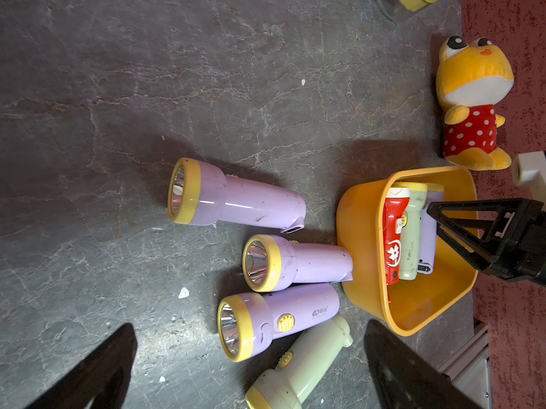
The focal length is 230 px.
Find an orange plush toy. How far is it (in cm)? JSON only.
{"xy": [474, 71], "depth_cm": 35.0}
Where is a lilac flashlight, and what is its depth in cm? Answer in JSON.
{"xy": [210, 196], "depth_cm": 15.9}
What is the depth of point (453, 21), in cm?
45.7
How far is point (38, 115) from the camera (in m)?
0.149
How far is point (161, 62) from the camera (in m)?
0.187
